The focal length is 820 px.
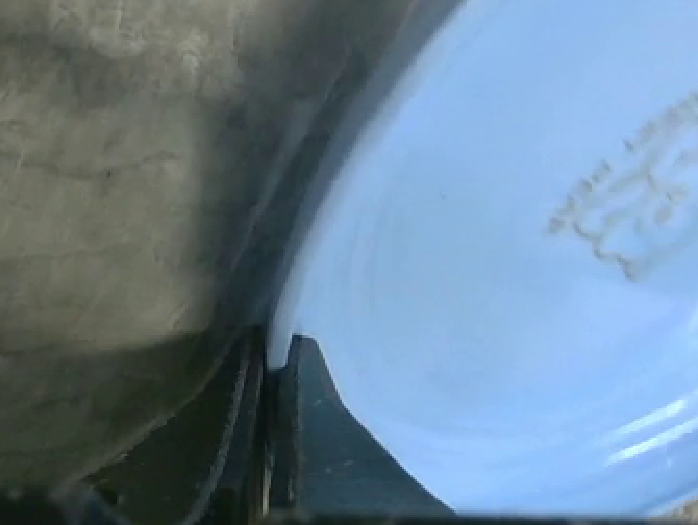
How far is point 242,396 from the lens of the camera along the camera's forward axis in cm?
10.8

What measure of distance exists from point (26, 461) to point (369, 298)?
0.065m

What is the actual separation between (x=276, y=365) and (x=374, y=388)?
0.047 metres

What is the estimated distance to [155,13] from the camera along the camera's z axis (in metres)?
0.122

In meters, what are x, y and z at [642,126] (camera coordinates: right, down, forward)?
(0.058, -0.027, 0.163)

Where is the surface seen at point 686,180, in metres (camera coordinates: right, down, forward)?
(0.074, -0.018, 0.181)

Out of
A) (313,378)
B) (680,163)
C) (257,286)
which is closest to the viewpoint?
(313,378)

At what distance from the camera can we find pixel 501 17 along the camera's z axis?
0.404 feet

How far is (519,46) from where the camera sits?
0.131 meters

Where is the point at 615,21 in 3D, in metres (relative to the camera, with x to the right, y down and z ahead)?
(0.045, -0.040, 0.138)

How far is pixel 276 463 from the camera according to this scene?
0.290ft

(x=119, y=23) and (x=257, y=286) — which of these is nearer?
(x=119, y=23)

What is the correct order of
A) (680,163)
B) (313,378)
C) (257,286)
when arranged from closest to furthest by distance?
1. (313,378)
2. (257,286)
3. (680,163)

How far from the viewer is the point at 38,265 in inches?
4.60

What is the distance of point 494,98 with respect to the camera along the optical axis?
13.7 centimetres

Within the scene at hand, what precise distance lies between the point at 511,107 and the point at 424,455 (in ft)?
0.285

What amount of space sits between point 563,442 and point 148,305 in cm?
12.9

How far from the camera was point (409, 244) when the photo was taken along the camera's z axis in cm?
15.0

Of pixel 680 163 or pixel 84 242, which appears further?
pixel 680 163

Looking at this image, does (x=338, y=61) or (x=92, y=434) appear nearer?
(x=92, y=434)

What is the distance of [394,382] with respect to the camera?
17.2cm

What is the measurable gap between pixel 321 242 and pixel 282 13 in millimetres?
47

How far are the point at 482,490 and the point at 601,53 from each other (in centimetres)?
11.4
